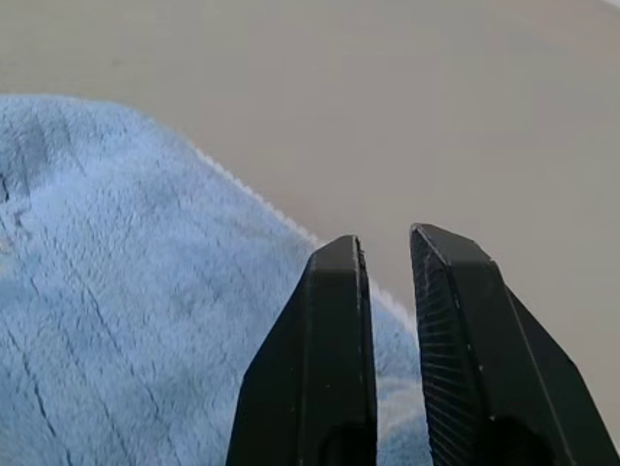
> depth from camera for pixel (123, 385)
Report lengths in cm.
15.2 cm
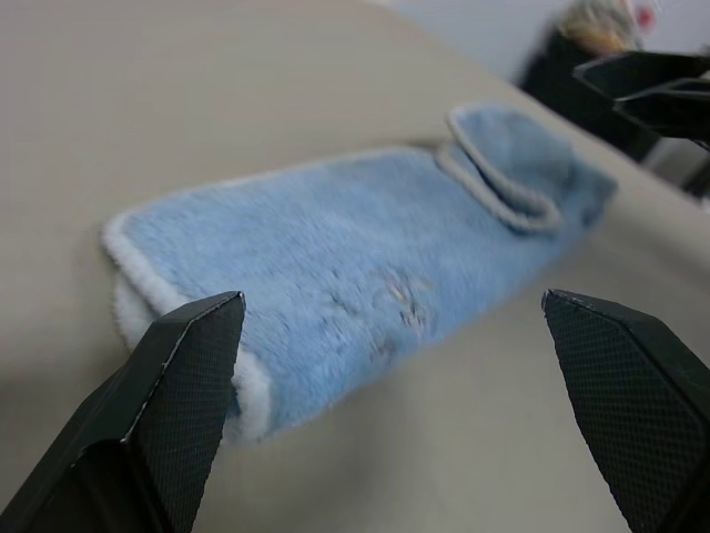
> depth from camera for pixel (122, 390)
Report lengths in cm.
6.2 cm
